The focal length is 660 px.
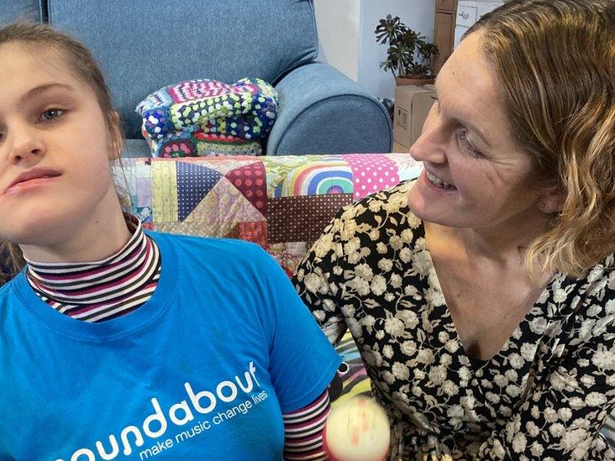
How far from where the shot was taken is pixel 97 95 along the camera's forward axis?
0.78 meters

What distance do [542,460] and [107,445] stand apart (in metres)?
0.68

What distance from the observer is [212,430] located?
76 cm

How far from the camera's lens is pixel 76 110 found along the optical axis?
706mm

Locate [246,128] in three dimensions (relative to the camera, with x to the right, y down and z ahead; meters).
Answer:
(-0.20, -0.33, 2.16)

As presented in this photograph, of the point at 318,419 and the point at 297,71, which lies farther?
the point at 297,71

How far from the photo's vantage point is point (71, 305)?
27.8 inches

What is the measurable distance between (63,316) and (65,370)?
0.06m

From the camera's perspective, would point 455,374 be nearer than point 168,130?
Yes

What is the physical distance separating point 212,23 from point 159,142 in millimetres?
662

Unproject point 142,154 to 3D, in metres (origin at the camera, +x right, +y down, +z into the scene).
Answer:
(-0.57, -0.26, 2.27)

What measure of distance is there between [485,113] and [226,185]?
2.23 ft

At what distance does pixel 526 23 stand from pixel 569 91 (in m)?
0.11

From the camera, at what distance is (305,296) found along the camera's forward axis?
1108mm

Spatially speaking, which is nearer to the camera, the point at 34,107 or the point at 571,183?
the point at 34,107

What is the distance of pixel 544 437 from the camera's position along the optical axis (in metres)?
1.02

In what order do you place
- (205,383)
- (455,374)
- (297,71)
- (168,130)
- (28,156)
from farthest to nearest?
(297,71), (168,130), (455,374), (205,383), (28,156)

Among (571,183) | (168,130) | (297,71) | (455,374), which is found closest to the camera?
(571,183)

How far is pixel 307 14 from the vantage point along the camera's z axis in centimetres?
265

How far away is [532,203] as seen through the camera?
3.28 feet

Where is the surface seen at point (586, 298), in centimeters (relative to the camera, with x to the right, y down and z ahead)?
(43, 10, 102)

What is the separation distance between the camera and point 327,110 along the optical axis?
206cm

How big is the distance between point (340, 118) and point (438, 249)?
3.50ft
